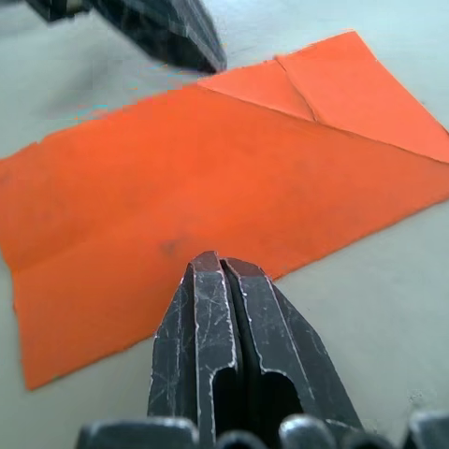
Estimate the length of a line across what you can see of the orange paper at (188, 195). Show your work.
Physical size: about 15.5 cm
Endpoints: (12, 276), (411, 95)
Size in the image = sqrt((411 - 12)^2 + (276 - 95)^2) = 438 px
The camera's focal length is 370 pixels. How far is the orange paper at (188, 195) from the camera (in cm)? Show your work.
Depth = focal length * physical size / size in the image = 370 * 15.5 / 438 = 13.1 cm
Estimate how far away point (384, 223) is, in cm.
11.2
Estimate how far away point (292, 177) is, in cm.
12.0
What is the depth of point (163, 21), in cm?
12.9
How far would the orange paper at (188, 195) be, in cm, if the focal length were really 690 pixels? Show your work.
Depth = focal length * physical size / size in the image = 690 * 15.5 / 438 = 24.4 cm
